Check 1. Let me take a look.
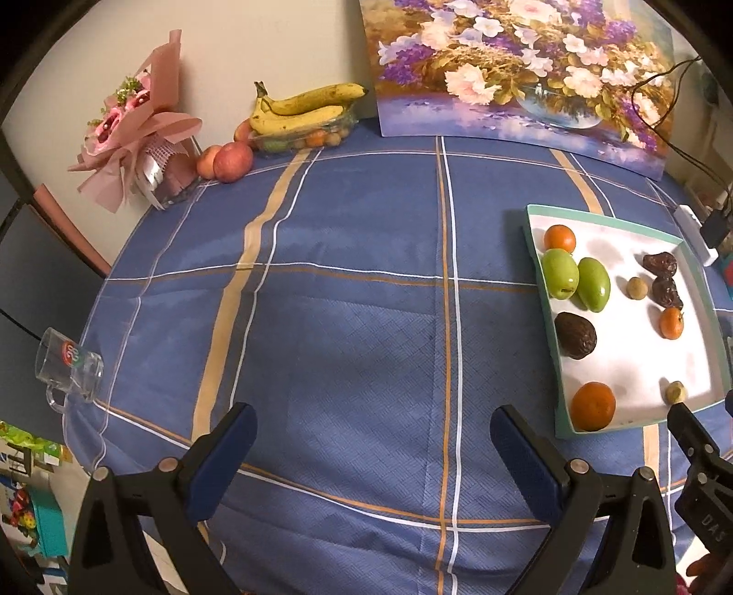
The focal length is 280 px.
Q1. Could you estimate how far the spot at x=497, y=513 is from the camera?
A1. approx. 15.4 cm

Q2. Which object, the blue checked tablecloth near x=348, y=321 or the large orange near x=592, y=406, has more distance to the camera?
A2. the blue checked tablecloth

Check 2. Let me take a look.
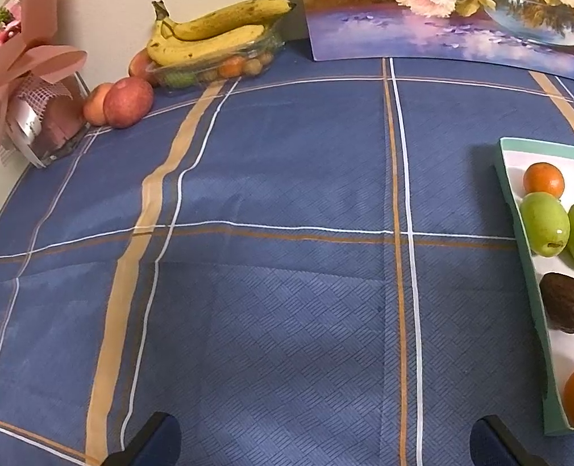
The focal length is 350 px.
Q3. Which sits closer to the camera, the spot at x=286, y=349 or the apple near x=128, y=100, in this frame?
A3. the spot at x=286, y=349

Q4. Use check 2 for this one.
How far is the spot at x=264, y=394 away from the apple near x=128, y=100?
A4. approx. 41.9 cm

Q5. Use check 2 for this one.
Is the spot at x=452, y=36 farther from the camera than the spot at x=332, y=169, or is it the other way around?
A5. the spot at x=452, y=36

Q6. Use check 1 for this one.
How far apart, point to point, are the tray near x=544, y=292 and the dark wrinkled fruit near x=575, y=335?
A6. approx. 4.6 cm

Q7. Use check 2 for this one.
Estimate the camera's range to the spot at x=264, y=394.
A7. approx. 19.5 cm

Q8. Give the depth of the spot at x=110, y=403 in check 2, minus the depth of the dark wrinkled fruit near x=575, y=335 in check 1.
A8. 3.7 cm

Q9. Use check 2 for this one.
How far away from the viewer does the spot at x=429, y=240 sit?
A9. approx. 23.3 cm

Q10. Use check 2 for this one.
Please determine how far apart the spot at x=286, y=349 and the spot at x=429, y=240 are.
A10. approx. 12.5 cm

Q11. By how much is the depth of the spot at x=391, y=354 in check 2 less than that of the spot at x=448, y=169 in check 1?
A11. 12.8 cm

